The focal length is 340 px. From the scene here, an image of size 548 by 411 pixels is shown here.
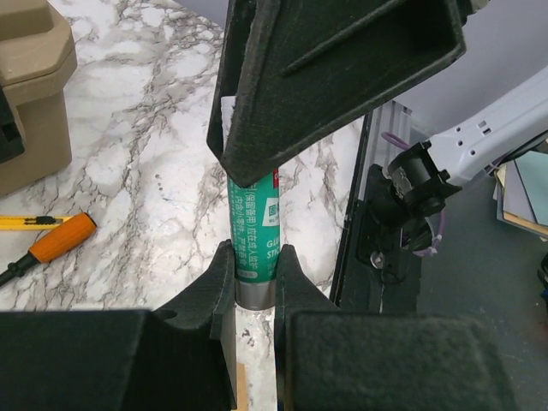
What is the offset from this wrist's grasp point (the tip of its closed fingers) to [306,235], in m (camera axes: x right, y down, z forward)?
(0.049, 0.019, 0.338)

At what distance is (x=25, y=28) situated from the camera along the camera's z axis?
24.4 cm

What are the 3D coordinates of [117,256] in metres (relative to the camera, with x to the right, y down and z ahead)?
(-0.181, 0.053, 0.379)

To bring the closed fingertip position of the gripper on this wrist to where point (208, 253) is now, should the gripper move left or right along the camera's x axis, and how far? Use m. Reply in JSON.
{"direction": "left", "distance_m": 0.079}

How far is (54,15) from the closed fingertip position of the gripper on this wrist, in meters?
0.27

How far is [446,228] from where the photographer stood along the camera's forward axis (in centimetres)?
59.7

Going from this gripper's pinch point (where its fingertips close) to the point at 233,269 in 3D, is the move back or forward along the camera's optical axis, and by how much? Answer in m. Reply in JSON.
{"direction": "back", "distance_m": 0.036}

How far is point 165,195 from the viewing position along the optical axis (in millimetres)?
438

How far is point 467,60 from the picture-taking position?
0.61 metres

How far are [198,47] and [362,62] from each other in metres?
0.58

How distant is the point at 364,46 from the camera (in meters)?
0.10

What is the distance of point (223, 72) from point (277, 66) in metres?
0.04

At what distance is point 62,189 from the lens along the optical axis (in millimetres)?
393

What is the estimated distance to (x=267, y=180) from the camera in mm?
118

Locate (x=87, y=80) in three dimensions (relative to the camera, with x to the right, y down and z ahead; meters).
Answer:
(-0.273, -0.187, 0.479)

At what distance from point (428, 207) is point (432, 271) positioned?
151 millimetres

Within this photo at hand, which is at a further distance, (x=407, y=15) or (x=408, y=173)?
(x=408, y=173)

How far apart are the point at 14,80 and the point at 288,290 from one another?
0.27 m

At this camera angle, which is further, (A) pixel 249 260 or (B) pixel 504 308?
(B) pixel 504 308

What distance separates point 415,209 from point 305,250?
6.32 inches

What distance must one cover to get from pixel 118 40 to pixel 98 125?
181 millimetres

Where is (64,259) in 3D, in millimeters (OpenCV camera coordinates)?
(-229, 54, 358)

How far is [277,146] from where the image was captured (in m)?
0.10

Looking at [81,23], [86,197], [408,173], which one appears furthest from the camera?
[81,23]

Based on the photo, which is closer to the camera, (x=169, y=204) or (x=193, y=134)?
(x=169, y=204)

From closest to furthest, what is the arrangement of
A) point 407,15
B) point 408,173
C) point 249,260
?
point 407,15
point 249,260
point 408,173

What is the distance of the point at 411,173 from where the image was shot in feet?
1.44
